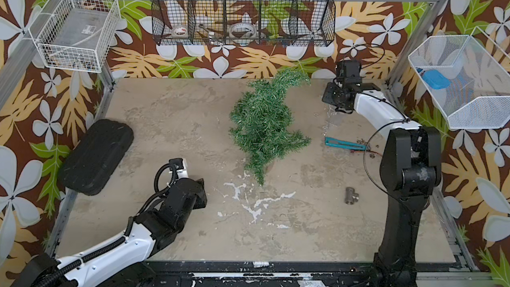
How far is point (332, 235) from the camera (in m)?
0.852
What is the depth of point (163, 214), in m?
0.669
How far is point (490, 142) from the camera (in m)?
0.779
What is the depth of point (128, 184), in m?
0.950
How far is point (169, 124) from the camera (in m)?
1.100
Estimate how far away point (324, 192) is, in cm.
93.5
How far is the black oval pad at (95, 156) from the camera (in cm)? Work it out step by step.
Real size ~ 16.4 cm
Edges: (75, 142), (115, 169)
Size in the image = sqrt((115 - 75)**2 + (169 - 142)**2) = 48 px
Focal length ~ 300 px
Distance from the camera = focal length * real size / size in the image = 300 * 16.4 / 48 = 102.5 cm
